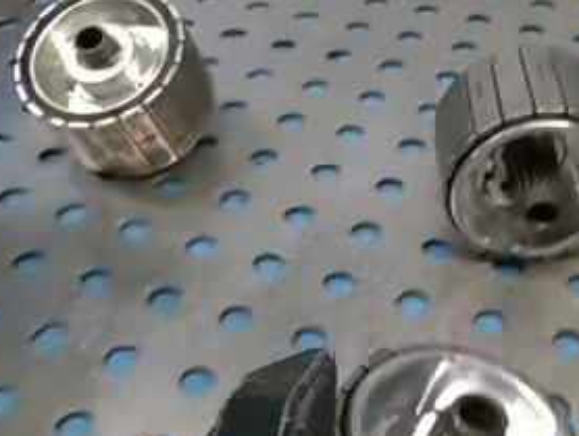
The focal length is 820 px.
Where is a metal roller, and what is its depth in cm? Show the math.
Location: (107, 63)
Endpoints: (49, 6), (190, 148)
Size in pixels = √((190 - 49)² + (148 - 6)²) = 200 px
Physical size ≈ 4.1 cm
Distance = focal length × physical size / size in pixels = 820 × 4.1 / 200 = 16.8 cm
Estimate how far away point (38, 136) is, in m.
0.19
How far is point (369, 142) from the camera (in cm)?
18.5
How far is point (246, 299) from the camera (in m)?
0.15
